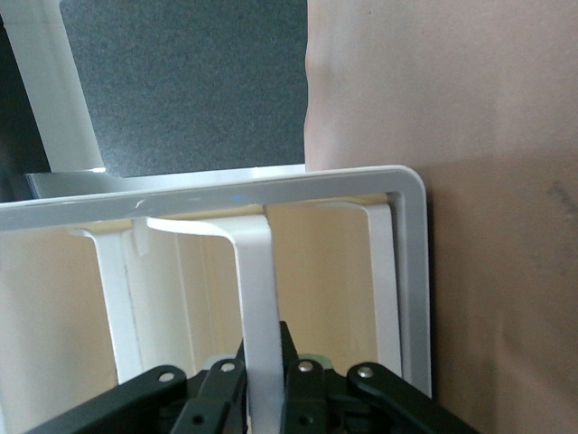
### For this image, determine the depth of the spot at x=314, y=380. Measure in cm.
~11.1 centimeters

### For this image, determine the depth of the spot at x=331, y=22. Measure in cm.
~34.7 centimeters

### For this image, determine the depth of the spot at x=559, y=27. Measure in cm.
~9.6 centimeters

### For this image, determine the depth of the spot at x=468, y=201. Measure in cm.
~14.6 centimeters

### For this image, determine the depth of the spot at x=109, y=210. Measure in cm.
~15.4 centimeters

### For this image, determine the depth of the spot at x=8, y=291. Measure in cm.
~17.6 centimeters

